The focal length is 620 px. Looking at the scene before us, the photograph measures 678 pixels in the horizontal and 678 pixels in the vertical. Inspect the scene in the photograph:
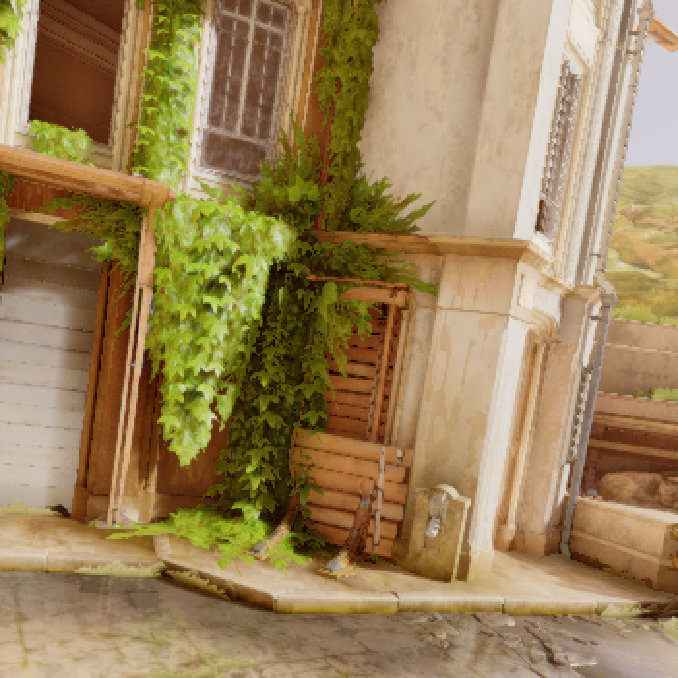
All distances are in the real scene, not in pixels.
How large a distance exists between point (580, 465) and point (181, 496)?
21.5 ft

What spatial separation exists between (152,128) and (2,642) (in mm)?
6465

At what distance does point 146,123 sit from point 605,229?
7.33m

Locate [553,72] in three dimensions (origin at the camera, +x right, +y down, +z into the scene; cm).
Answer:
(285, -346, 897)

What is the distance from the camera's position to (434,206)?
9.10m

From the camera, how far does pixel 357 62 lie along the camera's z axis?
955 centimetres

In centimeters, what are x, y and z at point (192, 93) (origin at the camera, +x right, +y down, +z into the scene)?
(-200, -324, 906)

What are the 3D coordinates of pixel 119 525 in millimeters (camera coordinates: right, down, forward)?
(-3030, 2594, 8195)

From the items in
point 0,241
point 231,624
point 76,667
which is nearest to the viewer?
point 76,667

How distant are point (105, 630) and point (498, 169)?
23.9ft

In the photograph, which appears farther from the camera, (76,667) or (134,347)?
(134,347)

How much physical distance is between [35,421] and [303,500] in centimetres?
384

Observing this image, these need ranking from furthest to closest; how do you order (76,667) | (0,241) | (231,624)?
(0,241) > (231,624) > (76,667)

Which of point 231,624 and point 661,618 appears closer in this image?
point 231,624

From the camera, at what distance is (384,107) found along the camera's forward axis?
953 cm

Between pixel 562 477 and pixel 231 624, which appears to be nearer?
pixel 231 624

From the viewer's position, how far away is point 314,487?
891cm

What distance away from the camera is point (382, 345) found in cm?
910

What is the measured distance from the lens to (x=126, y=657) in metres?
4.93

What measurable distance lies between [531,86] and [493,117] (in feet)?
1.92

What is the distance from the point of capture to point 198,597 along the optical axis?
6.52m

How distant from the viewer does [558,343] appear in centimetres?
1047

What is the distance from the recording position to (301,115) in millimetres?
9581
